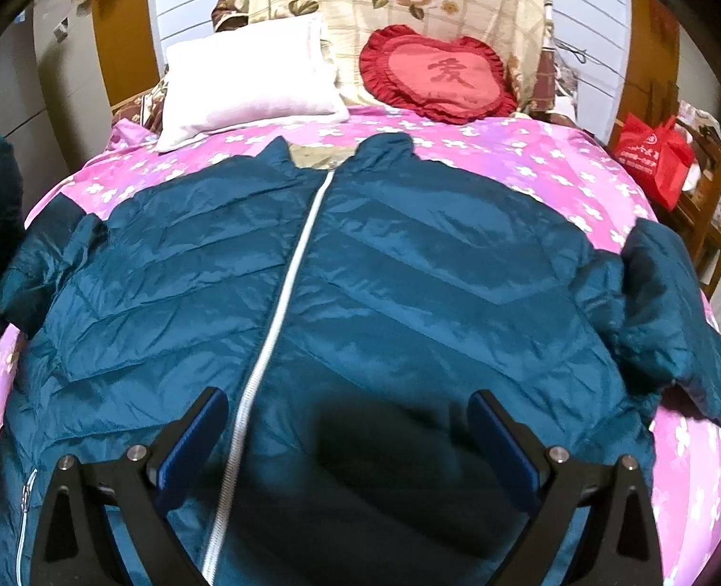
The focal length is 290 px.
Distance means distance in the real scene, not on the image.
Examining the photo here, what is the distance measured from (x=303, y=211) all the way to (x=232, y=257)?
0.076m

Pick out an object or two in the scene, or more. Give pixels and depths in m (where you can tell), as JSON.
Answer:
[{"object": "pink flowered bedspread", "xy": [573, 171], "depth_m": 0.436}, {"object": "red heart-shaped cushion", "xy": [437, 74], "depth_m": 0.597}, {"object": "teal puffer jacket", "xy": [406, 267], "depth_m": 0.209}, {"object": "floral pillow", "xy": [435, 4]}, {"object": "white pillow", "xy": [248, 76], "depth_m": 0.466}, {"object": "red bag", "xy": [655, 158]}]

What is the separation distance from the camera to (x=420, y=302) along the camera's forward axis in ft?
0.613

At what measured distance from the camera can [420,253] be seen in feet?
0.711

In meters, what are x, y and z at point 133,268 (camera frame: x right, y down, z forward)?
(-0.196, -0.024, 0.198)

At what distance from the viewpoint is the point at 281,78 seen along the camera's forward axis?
48.5 centimetres

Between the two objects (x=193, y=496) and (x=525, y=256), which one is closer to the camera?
(x=193, y=496)

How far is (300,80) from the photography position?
1.637ft

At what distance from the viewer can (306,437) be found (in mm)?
125

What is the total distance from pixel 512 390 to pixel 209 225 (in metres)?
0.265

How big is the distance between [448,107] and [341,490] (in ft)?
2.629

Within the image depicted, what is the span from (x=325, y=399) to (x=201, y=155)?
0.473 metres

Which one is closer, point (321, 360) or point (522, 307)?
point (321, 360)

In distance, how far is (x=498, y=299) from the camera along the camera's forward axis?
187 mm

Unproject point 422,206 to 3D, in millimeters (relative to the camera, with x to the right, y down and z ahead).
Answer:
(55, -76, 247)

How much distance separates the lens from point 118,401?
0.406ft

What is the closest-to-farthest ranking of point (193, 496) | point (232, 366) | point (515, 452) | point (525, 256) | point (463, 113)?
point (515, 452), point (193, 496), point (232, 366), point (525, 256), point (463, 113)

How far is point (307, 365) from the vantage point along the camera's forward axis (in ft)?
0.512
